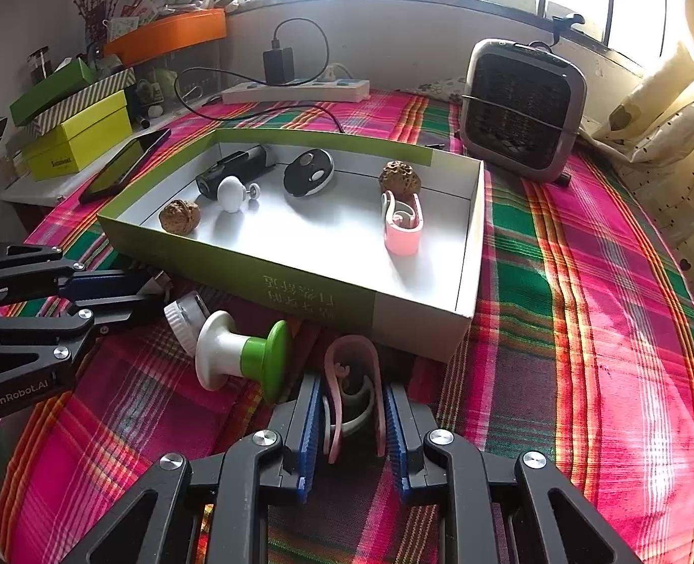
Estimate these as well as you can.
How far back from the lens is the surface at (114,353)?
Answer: Roughly 0.134 m
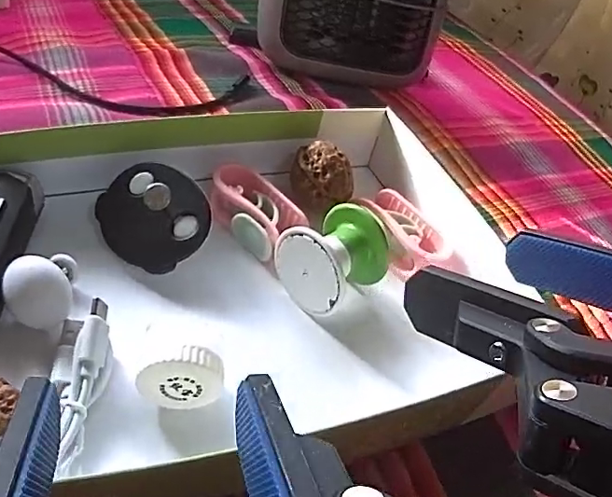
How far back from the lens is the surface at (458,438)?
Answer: Roughly 0.197 m
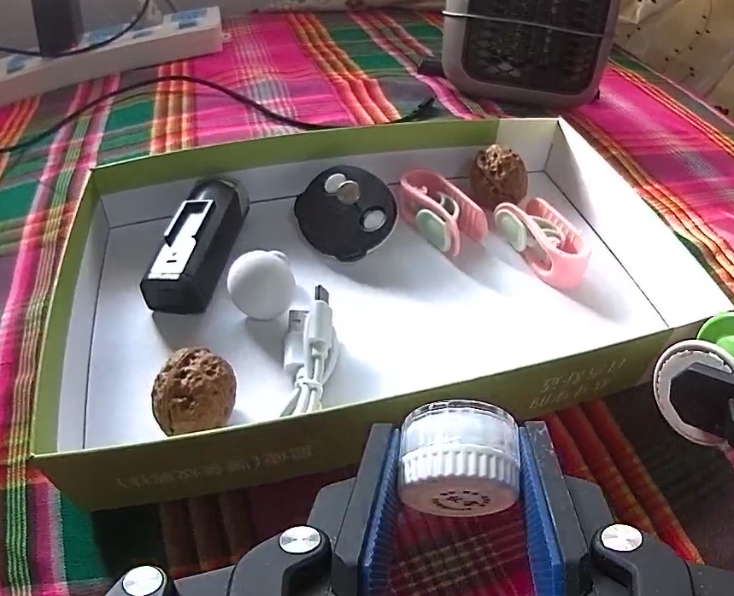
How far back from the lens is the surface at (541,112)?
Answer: Roughly 0.347 m
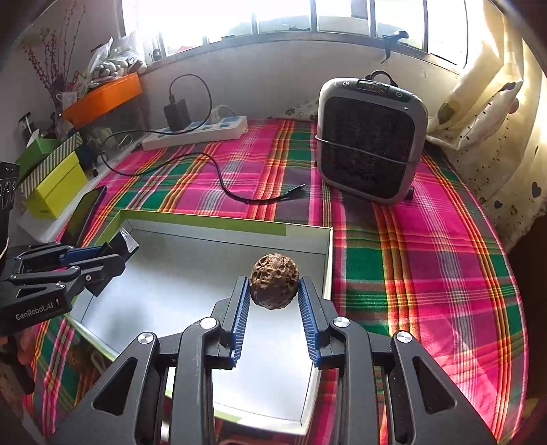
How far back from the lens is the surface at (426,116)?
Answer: Roughly 0.137 m
